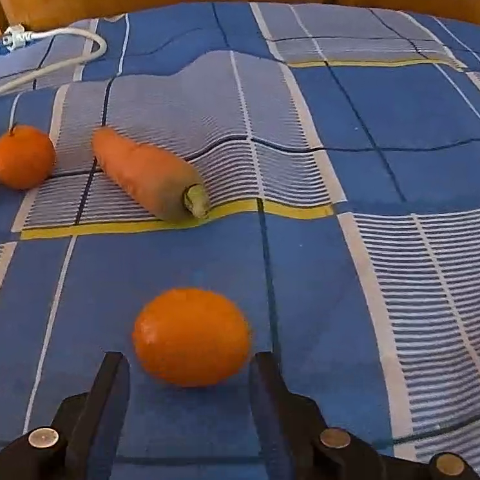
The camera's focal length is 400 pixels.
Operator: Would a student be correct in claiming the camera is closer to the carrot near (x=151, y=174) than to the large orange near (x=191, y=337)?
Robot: No.
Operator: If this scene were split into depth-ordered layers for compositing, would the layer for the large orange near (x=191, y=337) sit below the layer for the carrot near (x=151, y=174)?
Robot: No.
